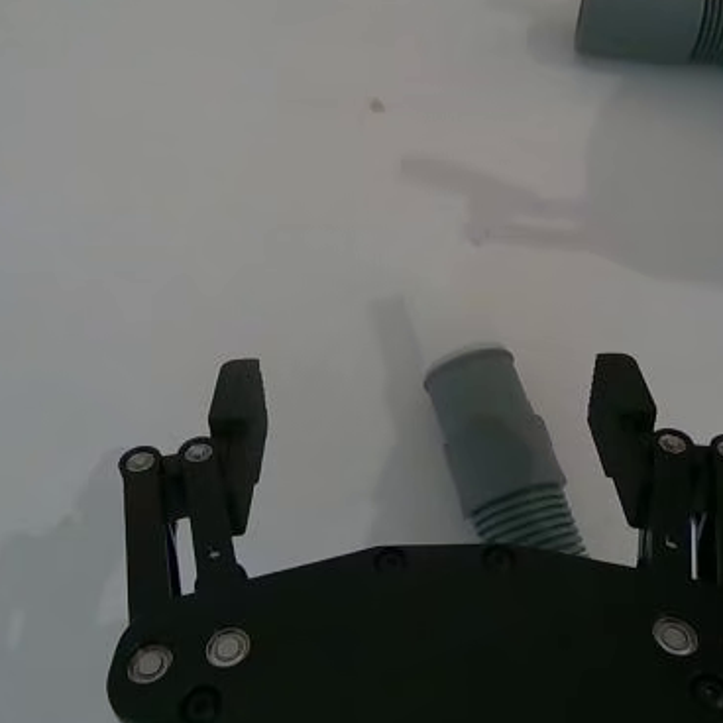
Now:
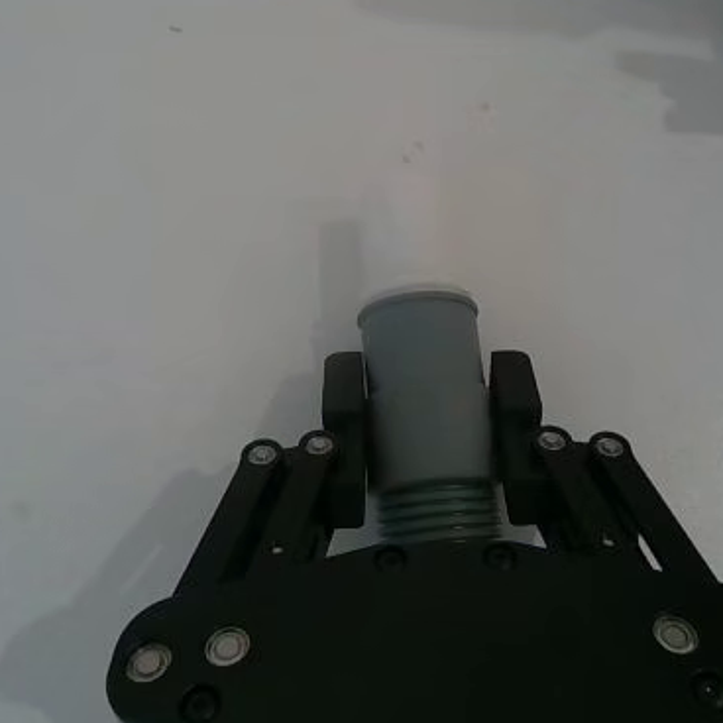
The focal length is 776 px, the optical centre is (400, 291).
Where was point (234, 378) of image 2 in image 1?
[343, 404]
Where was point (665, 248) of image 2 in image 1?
[680, 321]
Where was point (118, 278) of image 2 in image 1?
[257, 324]
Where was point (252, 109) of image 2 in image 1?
[358, 201]
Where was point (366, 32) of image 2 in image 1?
[445, 145]
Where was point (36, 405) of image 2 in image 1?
[196, 416]
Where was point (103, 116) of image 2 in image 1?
[246, 203]
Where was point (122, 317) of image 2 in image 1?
[260, 354]
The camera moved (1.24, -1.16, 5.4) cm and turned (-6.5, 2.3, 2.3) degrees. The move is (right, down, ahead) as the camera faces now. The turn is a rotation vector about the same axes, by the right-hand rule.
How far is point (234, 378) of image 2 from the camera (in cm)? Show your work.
Same point in image 1: (343, 404)
Lens distortion: small
With the camera's turn undone = (343, 404) rotated by (6.5, -2.3, -2.3) degrees = (315, 318)
Parallax in x = 315 - 234 = 81 px
Pixels from centre = 315 - 400 = -85 px
Depth = (focal length * move right - pixels from centre * move ahead) / parallax = (776 * 1.24 - (-85) * 5.4) / 81 = (962.24 - (-459)) / 81 = 1421.24 / 81 = 17.5 cm
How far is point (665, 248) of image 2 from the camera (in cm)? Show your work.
Same point in image 1: (680, 321)
Lens distortion: small
With the camera's turn undone = (680, 321) rotated by (6.5, -2.3, -2.3) degrees = (645, 223)
Parallax in y = 223 - 248 = -25 px
Pixels from centre = 223 - 291 = -68 px
Depth = (focal length * move down - pixels from centre * move ahead) / parallax = (776 * (-1.16) - (-68) * 5.4) / (-25) = (-900.16 - (-367.2)) / (-25) = -532.96 / (-25) = 21.3 cm
